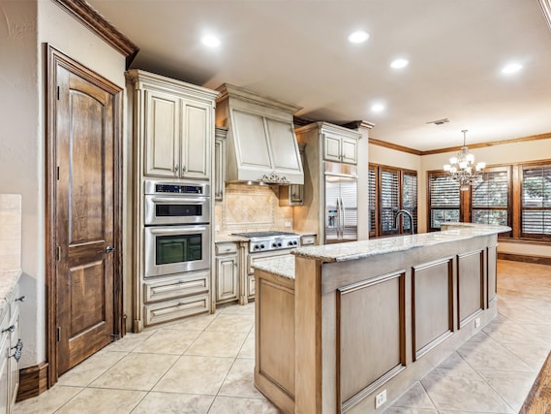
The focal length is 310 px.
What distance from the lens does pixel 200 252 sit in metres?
3.49

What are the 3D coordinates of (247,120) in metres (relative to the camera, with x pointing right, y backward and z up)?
(-0.36, -4.11, 1.13)

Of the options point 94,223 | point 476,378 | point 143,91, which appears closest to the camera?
point 476,378

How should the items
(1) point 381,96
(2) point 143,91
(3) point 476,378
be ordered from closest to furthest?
(3) point 476,378 → (2) point 143,91 → (1) point 381,96

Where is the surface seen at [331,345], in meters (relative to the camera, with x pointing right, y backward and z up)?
(0.29, -1.57, -0.71)

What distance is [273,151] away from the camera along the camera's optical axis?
13.9 feet

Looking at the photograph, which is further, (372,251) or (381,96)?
(381,96)

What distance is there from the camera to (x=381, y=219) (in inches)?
273

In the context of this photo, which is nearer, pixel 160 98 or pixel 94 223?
pixel 94 223

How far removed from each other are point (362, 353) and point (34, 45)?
9.36 feet

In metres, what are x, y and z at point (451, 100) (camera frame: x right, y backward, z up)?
(2.49, -4.28, 1.50)

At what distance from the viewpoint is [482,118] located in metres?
5.16

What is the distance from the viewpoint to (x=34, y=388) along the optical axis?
212cm

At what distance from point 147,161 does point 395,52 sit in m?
2.65

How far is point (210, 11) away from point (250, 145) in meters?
1.77

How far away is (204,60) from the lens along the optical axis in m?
3.23

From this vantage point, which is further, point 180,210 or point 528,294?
point 528,294

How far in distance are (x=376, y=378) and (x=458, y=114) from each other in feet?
15.4

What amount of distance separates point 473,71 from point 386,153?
386cm

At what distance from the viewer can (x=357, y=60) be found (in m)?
3.15

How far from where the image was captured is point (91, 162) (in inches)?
104

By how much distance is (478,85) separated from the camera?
3.75 meters

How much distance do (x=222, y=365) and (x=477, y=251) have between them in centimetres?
253
